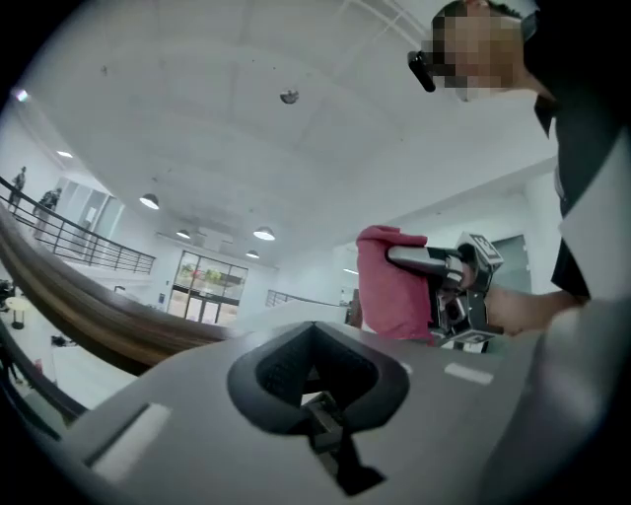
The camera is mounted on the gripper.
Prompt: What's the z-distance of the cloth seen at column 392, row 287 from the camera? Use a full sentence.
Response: Looking through the camera, the cloth seen at column 392, row 287 is about 17.8 cm away.

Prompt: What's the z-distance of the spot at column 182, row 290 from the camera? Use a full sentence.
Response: Looking through the camera, the spot at column 182, row 290 is about 498.2 cm away.

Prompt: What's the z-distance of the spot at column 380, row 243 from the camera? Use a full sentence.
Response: Looking through the camera, the spot at column 380, row 243 is about 19.9 cm away.

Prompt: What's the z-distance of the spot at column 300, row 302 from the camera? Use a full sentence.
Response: Looking through the camera, the spot at column 300, row 302 is about 156.9 cm away.

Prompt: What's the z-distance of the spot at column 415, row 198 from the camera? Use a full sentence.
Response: Looking through the camera, the spot at column 415, row 198 is about 135.1 cm away.

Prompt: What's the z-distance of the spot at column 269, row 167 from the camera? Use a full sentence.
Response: Looking through the camera, the spot at column 269, row 167 is about 274.4 cm away.

